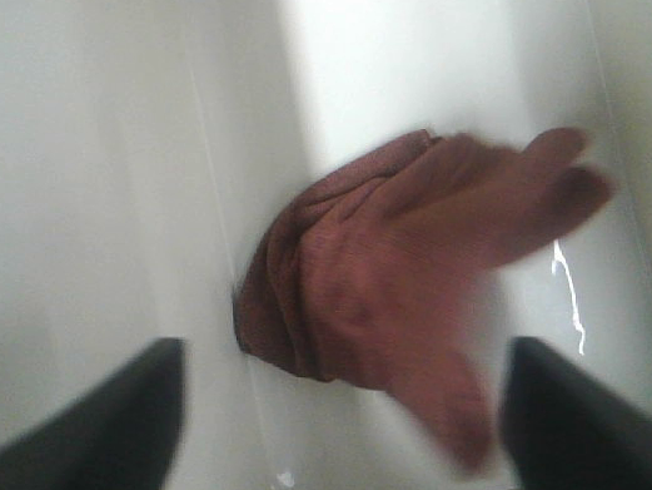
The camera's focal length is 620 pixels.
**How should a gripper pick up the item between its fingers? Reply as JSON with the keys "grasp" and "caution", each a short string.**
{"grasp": "Pinch a raised fold of the cloth and lift", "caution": "It is limp, so loose parts may hang down or drag"}

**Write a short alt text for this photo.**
Reddish-brown cloth on a glossy white surface

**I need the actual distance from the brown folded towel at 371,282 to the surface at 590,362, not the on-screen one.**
approximately 120 millimetres

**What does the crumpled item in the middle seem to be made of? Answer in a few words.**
Soft woven or knitted fabric

